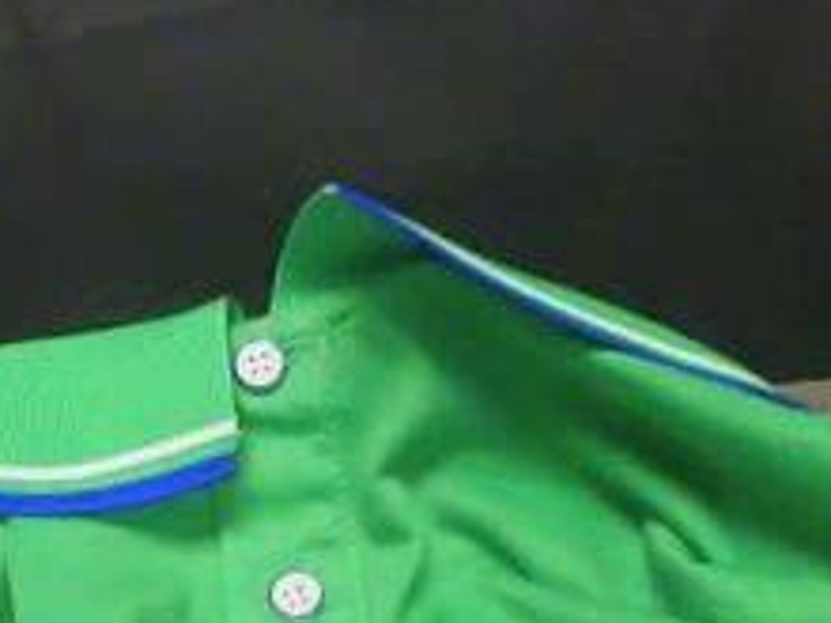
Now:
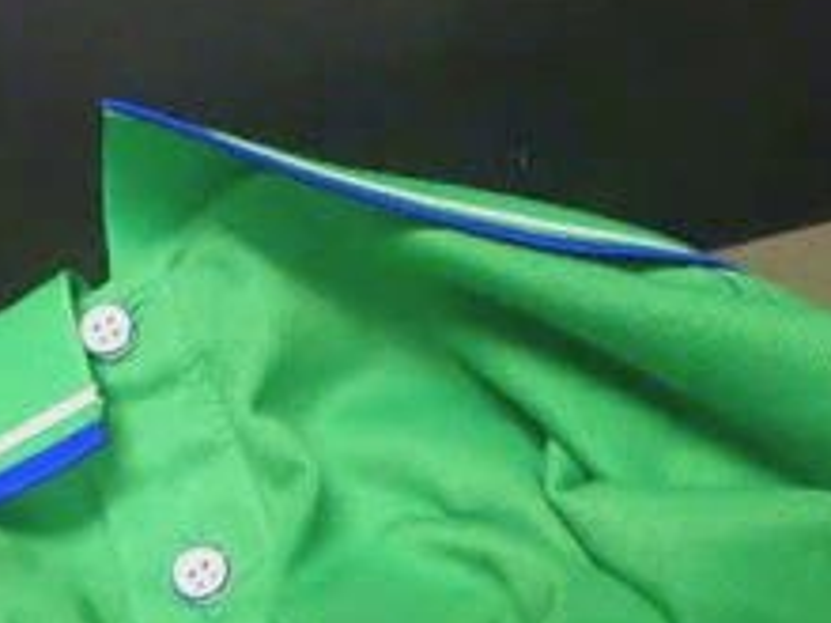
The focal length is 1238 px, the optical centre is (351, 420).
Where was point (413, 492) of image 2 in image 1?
[517, 555]
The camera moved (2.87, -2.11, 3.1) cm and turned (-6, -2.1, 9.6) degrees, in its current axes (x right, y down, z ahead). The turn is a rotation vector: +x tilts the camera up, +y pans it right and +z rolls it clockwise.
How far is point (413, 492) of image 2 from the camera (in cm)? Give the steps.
Same point in image 1: (517, 555)
Lens distortion: too large to triangulate
Depth ≈ 19.7 cm
